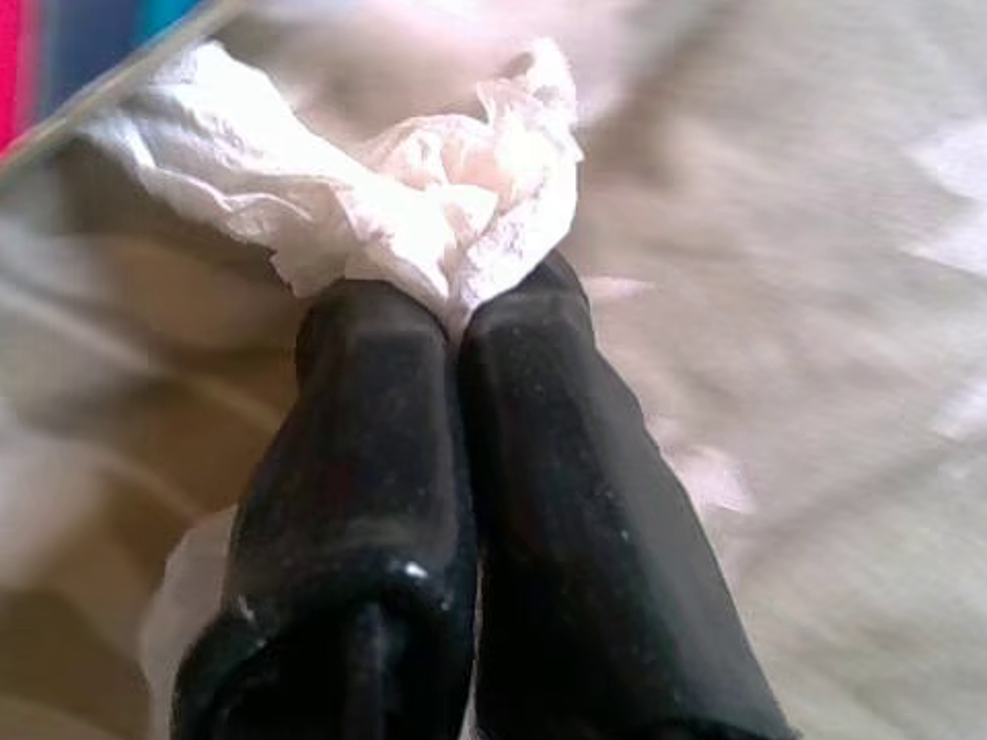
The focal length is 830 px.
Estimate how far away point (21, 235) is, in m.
0.094
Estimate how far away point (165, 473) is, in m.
0.098
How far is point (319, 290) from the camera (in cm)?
9.1
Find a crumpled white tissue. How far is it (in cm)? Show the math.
Pixel: (412, 202)
Edges: (147, 189), (577, 184)
Apparent size = √((577 − 147)² + (189 − 184)²) = 430 px
Real size ≈ 4.9 cm
Depth = focal length × real size ÷ apparent size = 830 × 4.9 ÷ 430 = 9.5 cm
